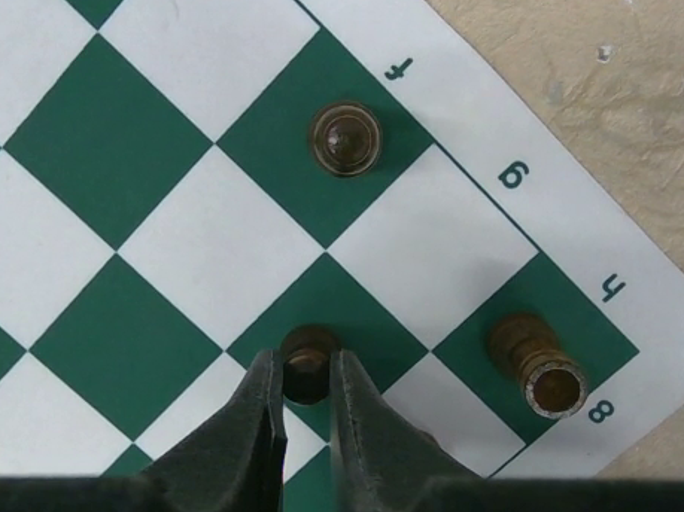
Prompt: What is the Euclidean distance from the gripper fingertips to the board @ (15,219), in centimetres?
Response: 8.1 cm

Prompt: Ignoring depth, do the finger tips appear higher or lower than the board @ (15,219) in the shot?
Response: lower

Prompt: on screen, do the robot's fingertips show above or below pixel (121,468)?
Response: above

